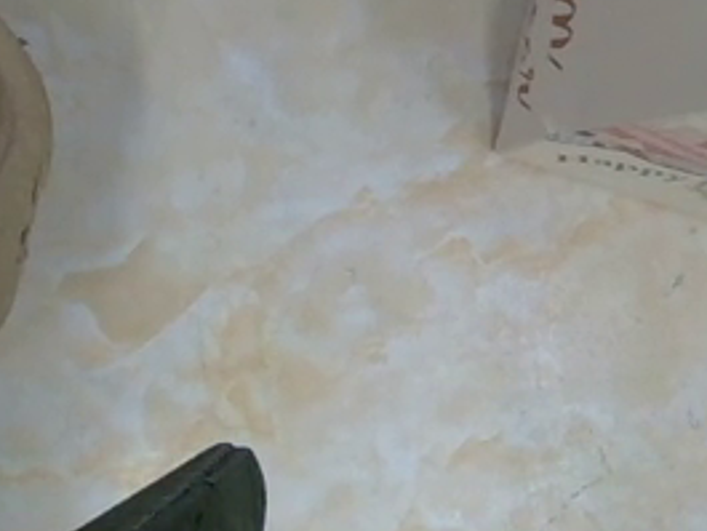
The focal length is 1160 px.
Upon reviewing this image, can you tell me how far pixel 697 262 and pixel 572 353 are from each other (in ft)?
0.199

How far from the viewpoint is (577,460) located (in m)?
0.407

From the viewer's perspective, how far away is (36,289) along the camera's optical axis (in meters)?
0.368

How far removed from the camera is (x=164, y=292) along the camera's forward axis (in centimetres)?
37.6

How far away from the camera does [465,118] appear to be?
1.304 feet

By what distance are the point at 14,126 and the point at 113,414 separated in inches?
4.31

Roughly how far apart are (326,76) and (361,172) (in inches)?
1.30

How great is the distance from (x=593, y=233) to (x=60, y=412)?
0.187 meters

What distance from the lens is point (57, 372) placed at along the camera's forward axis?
0.369 m

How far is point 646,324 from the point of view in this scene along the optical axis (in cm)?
41.3

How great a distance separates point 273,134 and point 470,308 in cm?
8.8

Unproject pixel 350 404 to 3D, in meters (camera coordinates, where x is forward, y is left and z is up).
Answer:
(0.389, 0.000, -0.046)

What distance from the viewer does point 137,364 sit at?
0.374 m

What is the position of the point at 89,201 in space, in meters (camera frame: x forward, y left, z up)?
(0.371, 0.078, 0.019)

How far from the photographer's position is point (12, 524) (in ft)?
1.202

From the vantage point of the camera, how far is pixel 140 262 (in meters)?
0.375

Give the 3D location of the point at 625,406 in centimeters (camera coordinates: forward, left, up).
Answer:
(41.1, -10.0, -5.2)
